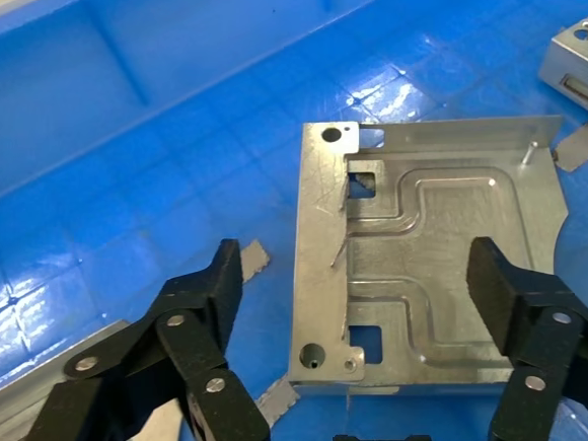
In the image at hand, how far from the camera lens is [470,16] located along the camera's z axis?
38.3cm

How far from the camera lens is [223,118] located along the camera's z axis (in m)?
0.360

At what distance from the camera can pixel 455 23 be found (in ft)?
1.249

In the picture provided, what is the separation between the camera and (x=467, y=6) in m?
0.391

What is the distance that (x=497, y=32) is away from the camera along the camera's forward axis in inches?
14.50

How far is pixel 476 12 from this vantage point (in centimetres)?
38.5
